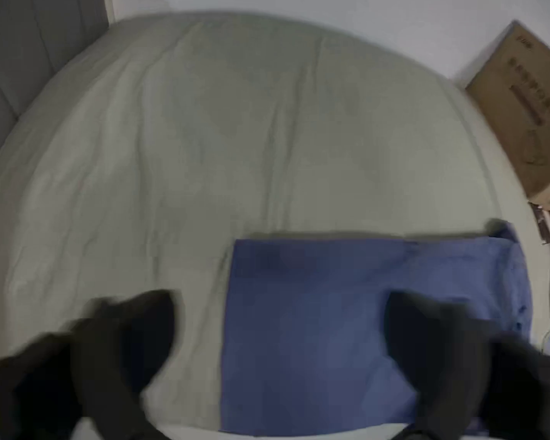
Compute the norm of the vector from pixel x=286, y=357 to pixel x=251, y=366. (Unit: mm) 31 mm.
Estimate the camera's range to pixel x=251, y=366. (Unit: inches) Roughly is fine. 7 in.
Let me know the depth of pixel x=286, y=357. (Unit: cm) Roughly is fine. 17 cm.
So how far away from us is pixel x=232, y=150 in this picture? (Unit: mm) 248 mm.
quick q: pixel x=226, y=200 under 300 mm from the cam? Yes.
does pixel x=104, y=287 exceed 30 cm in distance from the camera No.
